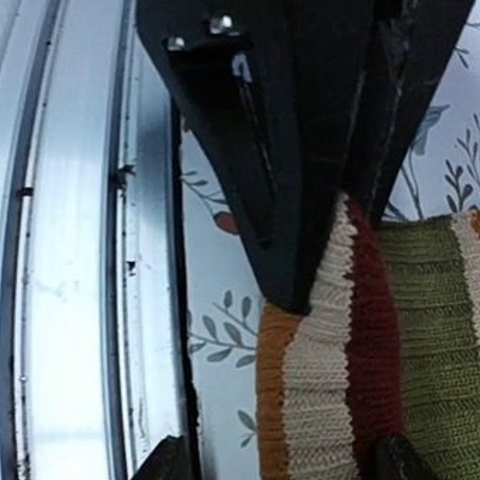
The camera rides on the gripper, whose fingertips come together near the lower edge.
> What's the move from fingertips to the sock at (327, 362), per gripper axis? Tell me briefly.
Roughly 0.9 cm right, 2.1 cm up and 0.8 cm forward.
